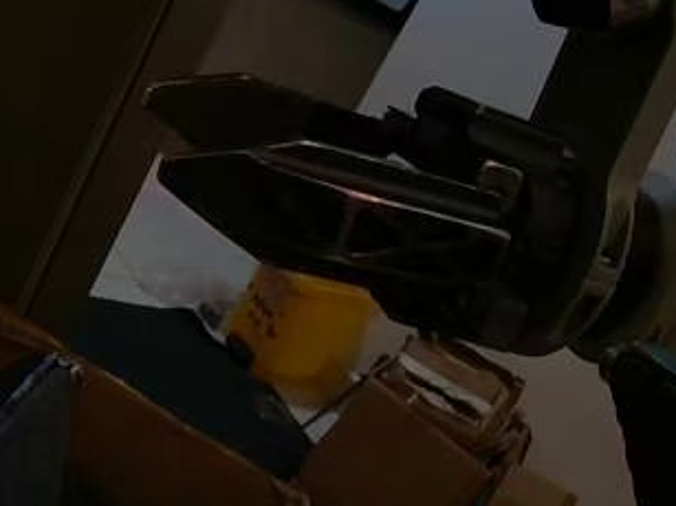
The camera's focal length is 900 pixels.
how much further is the spot at pixel (417, 221) than the spot at pixel (49, 361) from the cam
In cm, please. A rough figure will do. Number only.
9
does the spot at pixel (142, 60) exceed 130 centimeters in distance from the camera
True or false?
False
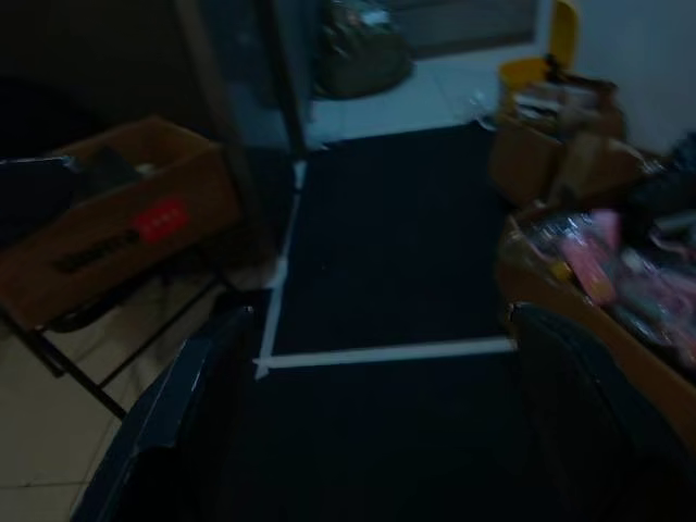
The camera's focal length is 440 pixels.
how much further is the spot at pixel (549, 222) than the spot at pixel (247, 318) from the cam
In cm, please. A rough figure will do. Number only.
69
does the spot at pixel (569, 174) exceed 200 centimeters in distance from the camera
True or false?
False
